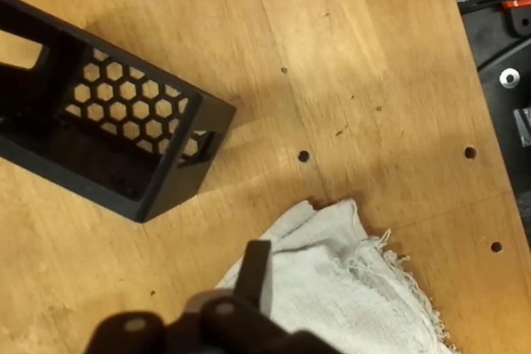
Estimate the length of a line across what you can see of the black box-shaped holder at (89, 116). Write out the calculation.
True span ≈ 8.1 cm
Edges: (39, 174), (104, 40)
Span in the image = √((104 − 39)² + (174 − 40)²) = 149 px
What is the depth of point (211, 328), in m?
0.109
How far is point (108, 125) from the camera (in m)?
0.402
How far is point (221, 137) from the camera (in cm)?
38.8
